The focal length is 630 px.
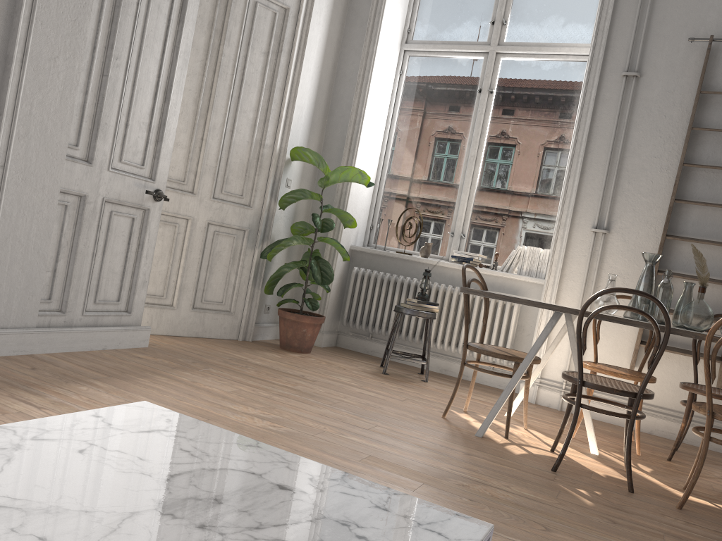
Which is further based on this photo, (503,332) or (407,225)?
(407,225)

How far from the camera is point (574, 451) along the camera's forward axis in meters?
3.46

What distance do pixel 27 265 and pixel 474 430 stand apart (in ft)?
8.37

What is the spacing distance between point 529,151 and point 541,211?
1.77 feet

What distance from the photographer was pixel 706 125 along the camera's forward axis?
435 centimetres

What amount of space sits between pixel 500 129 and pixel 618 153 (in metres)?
1.21

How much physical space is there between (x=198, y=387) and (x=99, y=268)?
102 centimetres

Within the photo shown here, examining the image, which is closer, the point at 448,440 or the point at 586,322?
the point at 586,322

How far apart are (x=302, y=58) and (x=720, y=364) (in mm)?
3820

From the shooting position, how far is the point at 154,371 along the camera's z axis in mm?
3464

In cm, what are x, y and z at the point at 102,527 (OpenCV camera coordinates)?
(-35, 34, 85)

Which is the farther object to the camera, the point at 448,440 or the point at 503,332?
the point at 503,332

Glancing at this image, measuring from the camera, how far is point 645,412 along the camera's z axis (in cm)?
441

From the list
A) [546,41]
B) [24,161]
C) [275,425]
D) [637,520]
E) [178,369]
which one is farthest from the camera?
[546,41]

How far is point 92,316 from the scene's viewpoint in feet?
12.2

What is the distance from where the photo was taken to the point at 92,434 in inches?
47.1

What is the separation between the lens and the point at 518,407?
4.44 meters

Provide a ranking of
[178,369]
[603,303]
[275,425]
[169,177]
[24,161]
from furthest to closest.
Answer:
1. [169,177]
2. [178,369]
3. [603,303]
4. [24,161]
5. [275,425]

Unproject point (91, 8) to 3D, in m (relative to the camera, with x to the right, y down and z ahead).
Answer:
(-1.43, -1.42, 3.31)

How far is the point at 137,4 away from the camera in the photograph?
3.59 m

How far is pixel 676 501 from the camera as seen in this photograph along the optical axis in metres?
2.87

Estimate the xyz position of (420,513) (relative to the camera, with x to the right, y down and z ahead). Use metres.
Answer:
(0.11, 0.42, 1.11)

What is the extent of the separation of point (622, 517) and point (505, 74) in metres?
4.06
